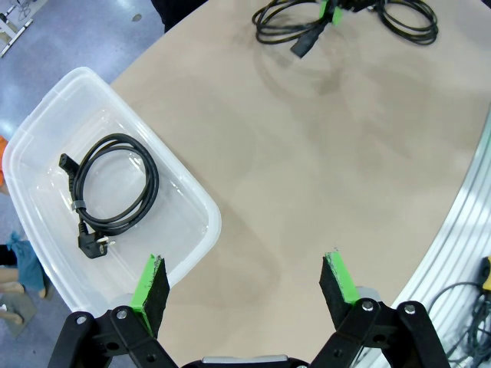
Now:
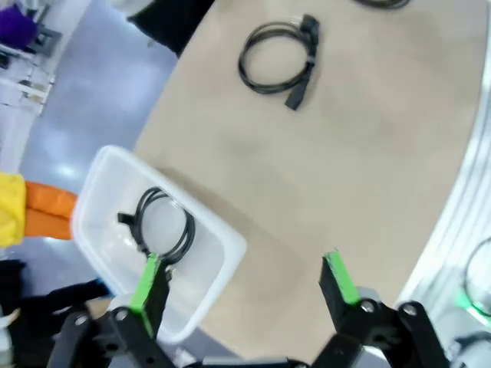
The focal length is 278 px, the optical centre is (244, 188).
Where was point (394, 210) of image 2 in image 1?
[387, 226]
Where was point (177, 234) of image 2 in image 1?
[129, 198]
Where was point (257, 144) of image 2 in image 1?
[253, 120]
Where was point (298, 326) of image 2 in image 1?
[256, 341]
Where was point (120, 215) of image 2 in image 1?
[63, 157]
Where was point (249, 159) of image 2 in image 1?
[241, 133]
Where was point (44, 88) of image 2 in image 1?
[17, 30]
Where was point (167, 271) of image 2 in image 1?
[102, 242]
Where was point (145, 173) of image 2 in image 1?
[120, 107]
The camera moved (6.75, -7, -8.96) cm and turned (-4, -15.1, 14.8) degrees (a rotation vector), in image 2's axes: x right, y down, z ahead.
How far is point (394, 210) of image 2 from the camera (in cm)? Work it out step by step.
In image 1: (387, 226)
Lens distortion: too large to triangulate
Depth ≈ 39.1 cm
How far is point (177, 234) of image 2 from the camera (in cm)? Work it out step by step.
In image 1: (129, 198)
Lens distortion: too large to triangulate
Depth ≈ 52.6 cm
